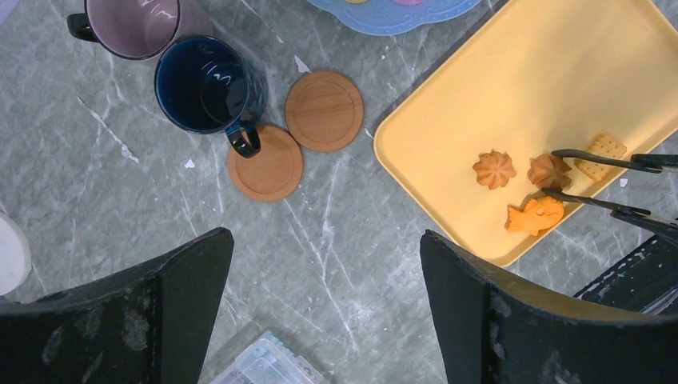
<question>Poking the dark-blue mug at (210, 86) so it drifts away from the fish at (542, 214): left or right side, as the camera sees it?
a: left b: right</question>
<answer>b</answer>
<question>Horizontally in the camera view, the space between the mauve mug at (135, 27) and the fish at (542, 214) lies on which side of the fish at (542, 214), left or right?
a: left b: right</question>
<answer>a</answer>
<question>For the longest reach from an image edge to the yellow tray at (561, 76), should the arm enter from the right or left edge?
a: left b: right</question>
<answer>a</answer>
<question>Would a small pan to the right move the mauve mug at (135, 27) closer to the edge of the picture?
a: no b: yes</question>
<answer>b</answer>
